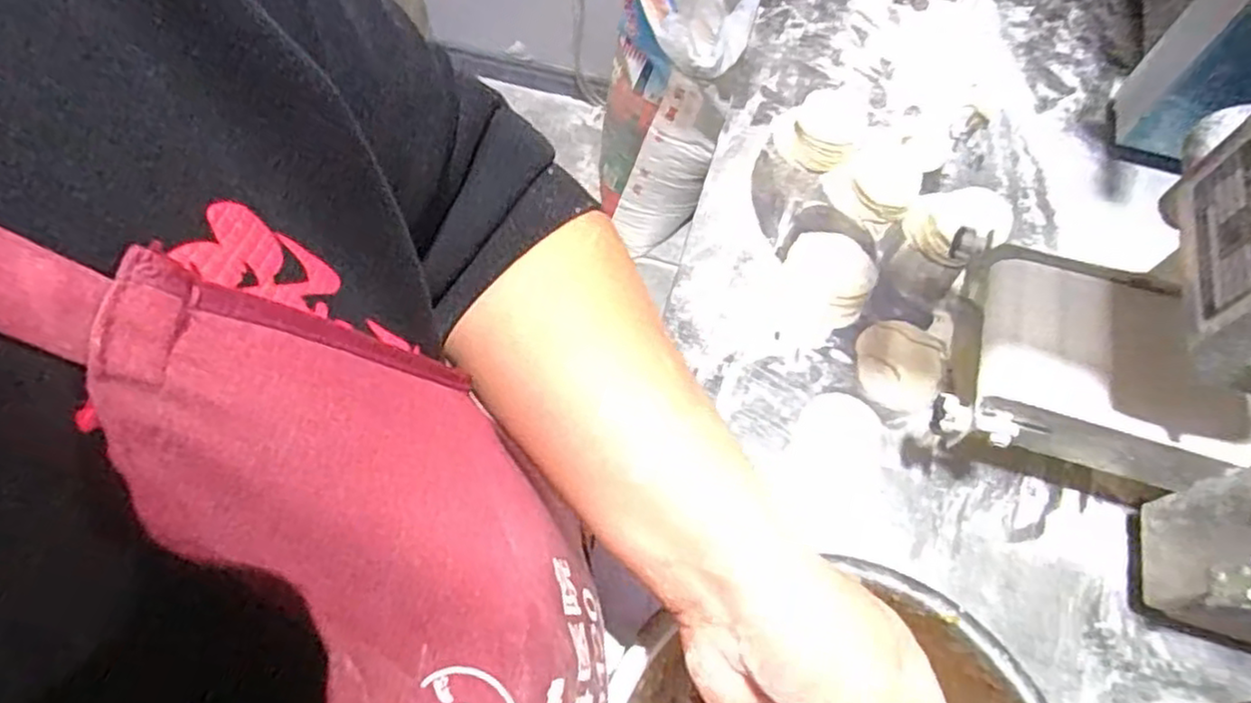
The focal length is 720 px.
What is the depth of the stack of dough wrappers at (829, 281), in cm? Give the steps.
Opposite edges: (829, 232), (829, 330)
True size ≈ 9.2 cm
Size in the image = 330 - 232 = 98 px
Depth = focal length · true size / size in the image = 720 · 9.2 / 98 = 67.6 cm
